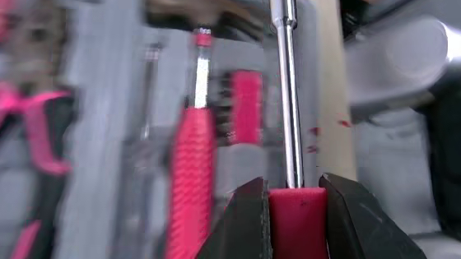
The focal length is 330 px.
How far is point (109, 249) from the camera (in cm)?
15.4
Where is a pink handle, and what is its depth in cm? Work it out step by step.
Location: (194, 145)
Edge pixels: (170, 201), (212, 205)
Size in the image = sqrt((212 - 170)^2 + (205 - 201)^2) = 42 px
True size: about 2.1 cm
Depth = focal length * true size / size in the image = 330 * 2.1 / 42 = 16.5 cm
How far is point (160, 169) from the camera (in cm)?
17.3
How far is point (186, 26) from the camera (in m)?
0.192
